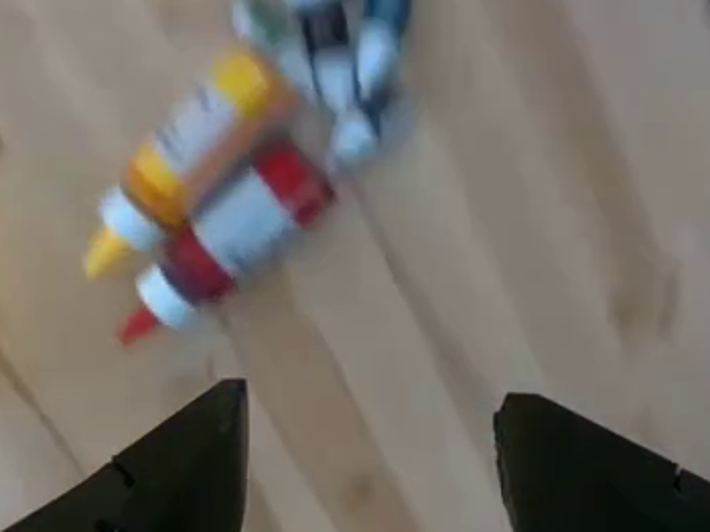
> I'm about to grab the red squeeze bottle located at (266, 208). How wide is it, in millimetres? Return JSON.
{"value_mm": 31}
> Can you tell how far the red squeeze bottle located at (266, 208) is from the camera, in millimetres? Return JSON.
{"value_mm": 277}
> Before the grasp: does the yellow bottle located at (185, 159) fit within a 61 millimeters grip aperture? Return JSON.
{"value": true}
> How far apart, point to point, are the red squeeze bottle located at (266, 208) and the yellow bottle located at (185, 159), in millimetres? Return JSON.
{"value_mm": 39}
